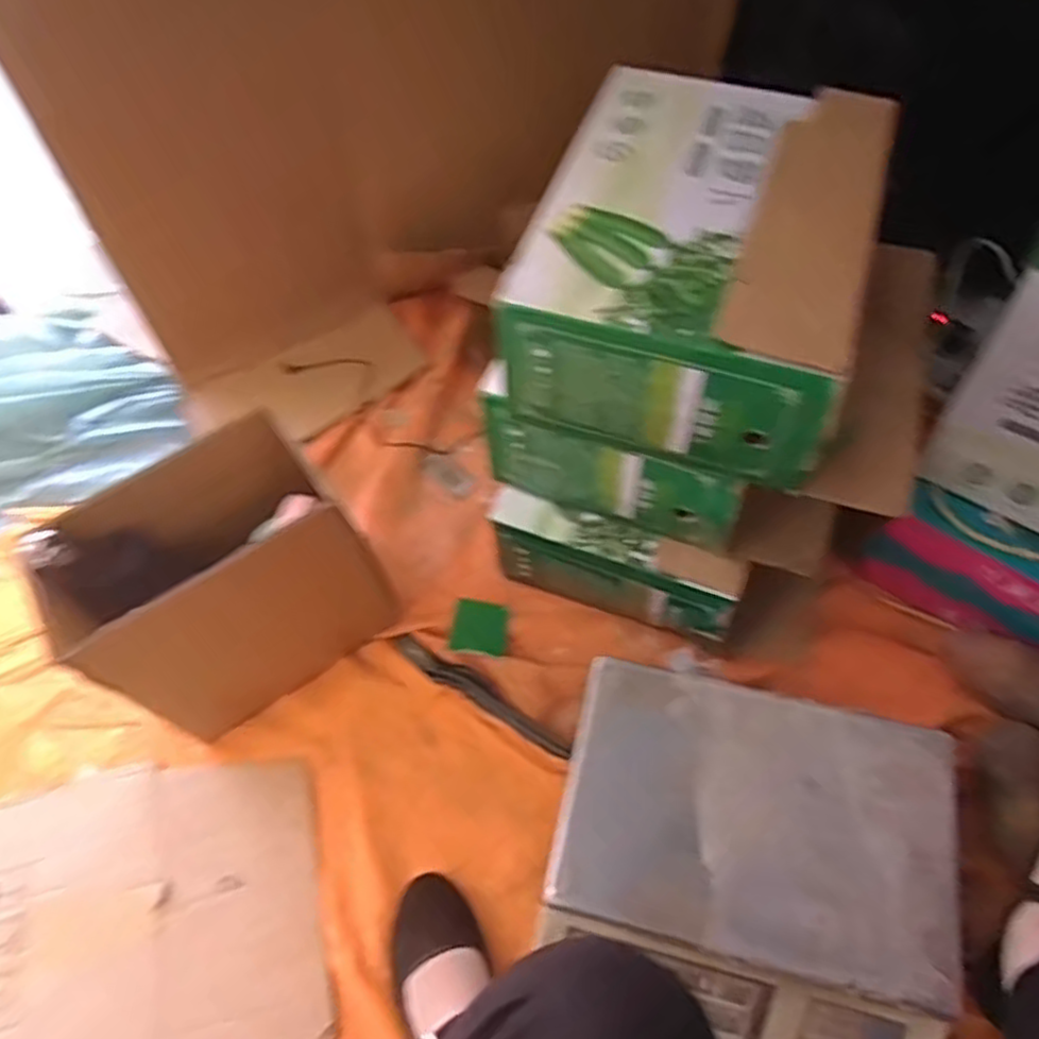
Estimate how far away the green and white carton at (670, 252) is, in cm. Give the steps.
Edge pixels: (738, 84), (639, 451)
Real span ~ 33.3 cm
Span in pixels = sqrt((738 - 639)**2 + (451 - 84)**2) = 380 px
Focal length ~ 770 px
Depth = focal length * real span / span in pixels = 770 * 33.3 / 380 = 67.5 cm
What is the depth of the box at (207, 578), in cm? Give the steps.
Edge pixels: (62, 665), (330, 496)
Real span ~ 32.1 cm
Span in pixels = sqrt((330 - 62)**2 + (665 - 496)**2) = 317 px
Depth = focal length * real span / span in pixels = 770 * 32.1 / 317 = 78.0 cm
